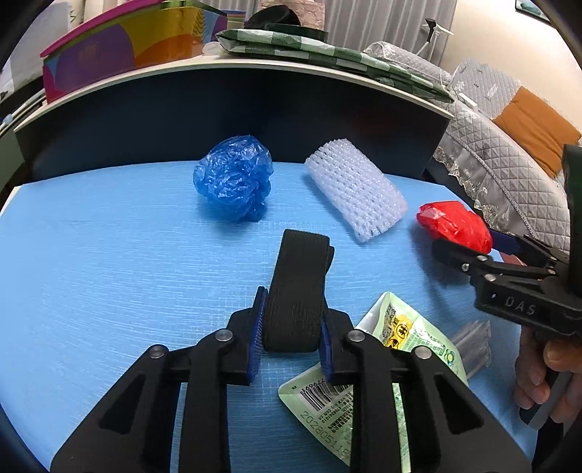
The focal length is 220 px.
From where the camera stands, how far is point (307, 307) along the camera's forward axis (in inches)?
3.80

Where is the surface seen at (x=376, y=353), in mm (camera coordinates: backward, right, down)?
(-63, 28, 38)

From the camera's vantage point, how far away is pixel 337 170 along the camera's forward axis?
175 millimetres

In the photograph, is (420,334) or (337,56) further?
(337,56)

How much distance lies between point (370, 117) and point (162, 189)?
0.673 feet

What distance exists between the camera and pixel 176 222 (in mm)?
155

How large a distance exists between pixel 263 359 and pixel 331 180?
0.460 ft

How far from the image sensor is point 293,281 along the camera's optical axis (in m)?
0.105

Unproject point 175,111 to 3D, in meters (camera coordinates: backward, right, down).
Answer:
(-0.160, -0.106, -0.115)

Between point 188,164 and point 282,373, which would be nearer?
point 282,373

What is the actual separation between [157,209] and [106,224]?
5.1 cm

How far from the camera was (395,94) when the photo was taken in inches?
6.41

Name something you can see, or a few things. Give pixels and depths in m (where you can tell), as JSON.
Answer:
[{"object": "black elastic band", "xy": [298, 287]}, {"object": "green wrapper", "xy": [327, 397], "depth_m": 0.087}, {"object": "blue mat", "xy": [109, 255], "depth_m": 0.127}, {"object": "crumpled blue bag", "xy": [235, 178], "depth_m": 0.135}, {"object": "white foam net sleeve", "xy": [358, 193]}]

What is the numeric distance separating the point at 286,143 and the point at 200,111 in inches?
3.49

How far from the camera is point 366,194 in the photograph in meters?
0.171

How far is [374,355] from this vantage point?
0.062 meters

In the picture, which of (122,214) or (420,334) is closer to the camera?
(420,334)

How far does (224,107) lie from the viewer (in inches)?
6.56
